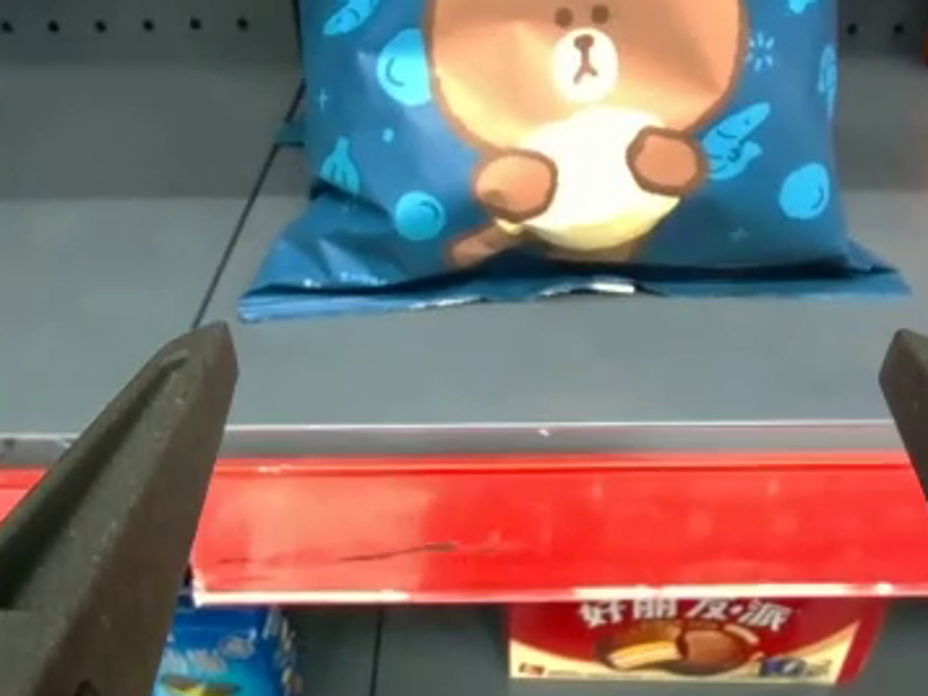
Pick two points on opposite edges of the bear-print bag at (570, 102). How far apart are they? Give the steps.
Real size ~ 16.2 cm
Edges: (302, 115), (836, 91)
Size in the image = sqrt((836 - 302)**2 + (115 - 91)**2) = 535 px
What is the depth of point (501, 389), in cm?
24.2
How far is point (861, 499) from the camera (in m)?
0.22
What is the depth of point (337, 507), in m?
0.23
